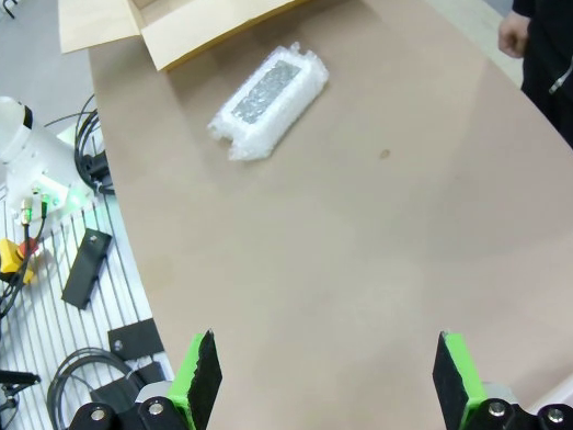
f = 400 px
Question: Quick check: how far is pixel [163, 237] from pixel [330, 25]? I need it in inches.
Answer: 16.3 in or so.

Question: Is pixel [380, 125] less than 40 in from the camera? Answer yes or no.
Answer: Yes.

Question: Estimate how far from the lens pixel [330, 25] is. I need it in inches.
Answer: Roughly 23.3 in from the viewpoint.

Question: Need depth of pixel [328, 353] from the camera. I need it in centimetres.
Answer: Close to 41.5 cm.

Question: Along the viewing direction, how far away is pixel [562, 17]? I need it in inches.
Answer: 16.0 in, roughly.

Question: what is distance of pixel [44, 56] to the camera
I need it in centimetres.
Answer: About 207.8 cm from the camera.

